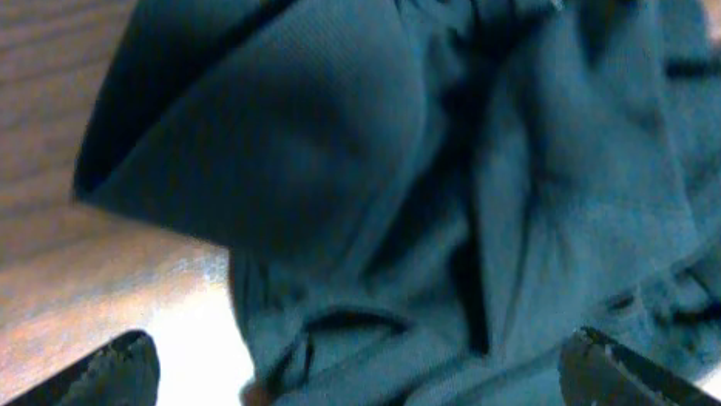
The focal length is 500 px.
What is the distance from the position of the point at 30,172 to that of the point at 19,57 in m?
0.03

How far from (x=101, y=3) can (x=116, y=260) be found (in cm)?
7.1

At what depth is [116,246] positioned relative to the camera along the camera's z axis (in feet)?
0.45

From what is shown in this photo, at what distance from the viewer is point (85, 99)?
13.5 cm

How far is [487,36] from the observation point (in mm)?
171

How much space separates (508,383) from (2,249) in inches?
6.27

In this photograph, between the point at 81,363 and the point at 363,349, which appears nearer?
the point at 81,363

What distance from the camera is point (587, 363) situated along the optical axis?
0.09 meters

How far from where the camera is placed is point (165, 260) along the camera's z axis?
0.14m

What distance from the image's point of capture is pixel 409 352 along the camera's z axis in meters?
0.16

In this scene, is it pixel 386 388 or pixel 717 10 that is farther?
pixel 717 10

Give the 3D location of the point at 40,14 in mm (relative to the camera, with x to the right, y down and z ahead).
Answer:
(-85, -50, 131)

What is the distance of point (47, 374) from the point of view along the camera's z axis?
0.13 m

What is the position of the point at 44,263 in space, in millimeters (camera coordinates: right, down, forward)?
(-83, 16, 131)

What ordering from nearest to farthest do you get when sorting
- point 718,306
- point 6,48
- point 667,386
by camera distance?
point 667,386 < point 6,48 < point 718,306

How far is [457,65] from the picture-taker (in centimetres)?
16.6

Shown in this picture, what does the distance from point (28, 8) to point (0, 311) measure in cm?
7.9

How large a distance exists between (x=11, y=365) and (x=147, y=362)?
0.201 ft

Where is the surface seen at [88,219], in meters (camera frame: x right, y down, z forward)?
(-0.073, 0.004, 0.135)

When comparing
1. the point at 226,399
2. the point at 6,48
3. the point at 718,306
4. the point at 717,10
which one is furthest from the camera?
the point at 717,10

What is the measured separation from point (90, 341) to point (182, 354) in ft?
0.08

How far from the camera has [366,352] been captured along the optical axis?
0.16m
